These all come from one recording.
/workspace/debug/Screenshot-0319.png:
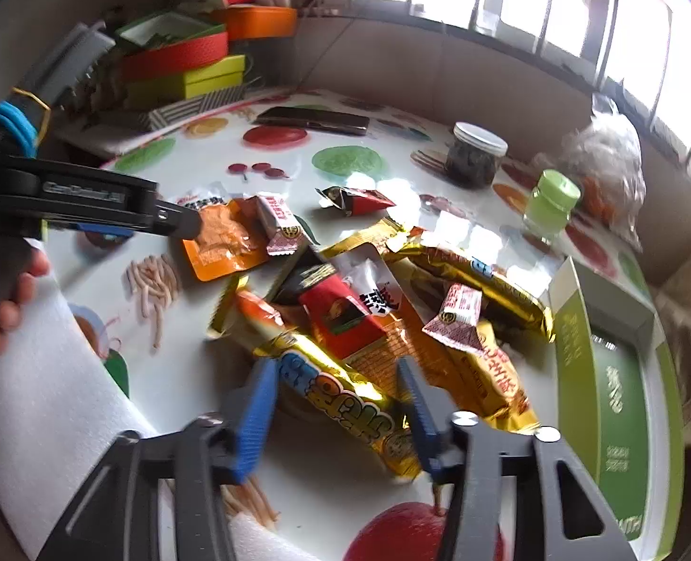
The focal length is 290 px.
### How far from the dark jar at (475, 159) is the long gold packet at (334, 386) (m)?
0.307 m

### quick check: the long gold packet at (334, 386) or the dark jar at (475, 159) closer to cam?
The long gold packet

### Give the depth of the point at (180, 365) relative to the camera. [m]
0.132 m

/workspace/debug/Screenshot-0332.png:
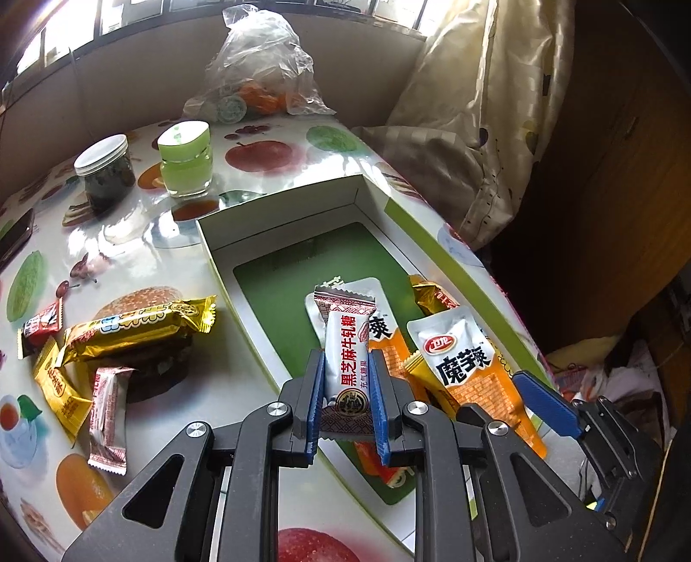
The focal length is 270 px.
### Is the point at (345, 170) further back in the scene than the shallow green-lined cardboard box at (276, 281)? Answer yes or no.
Yes

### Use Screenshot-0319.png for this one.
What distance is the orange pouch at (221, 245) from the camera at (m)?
0.183 m

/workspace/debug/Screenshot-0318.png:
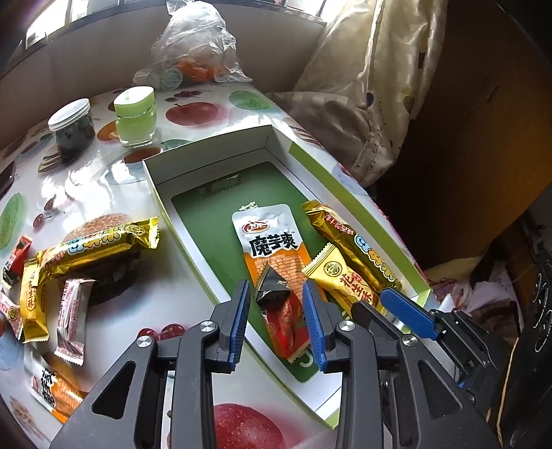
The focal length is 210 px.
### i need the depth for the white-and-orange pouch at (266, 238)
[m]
0.171 m

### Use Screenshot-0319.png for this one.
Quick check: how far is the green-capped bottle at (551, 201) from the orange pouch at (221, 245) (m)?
0.310 m

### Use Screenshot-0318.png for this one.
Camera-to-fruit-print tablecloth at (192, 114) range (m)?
0.267 m

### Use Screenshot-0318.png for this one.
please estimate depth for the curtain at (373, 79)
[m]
0.391 m

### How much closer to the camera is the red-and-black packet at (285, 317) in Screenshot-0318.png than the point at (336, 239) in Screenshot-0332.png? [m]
0.092 m

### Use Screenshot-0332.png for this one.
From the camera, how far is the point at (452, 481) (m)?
0.048 m

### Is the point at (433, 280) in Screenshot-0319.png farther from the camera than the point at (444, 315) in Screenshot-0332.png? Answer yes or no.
Yes

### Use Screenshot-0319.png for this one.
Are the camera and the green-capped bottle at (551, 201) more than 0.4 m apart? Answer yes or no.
No

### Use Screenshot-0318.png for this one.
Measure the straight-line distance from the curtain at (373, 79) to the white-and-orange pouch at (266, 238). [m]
0.517 m

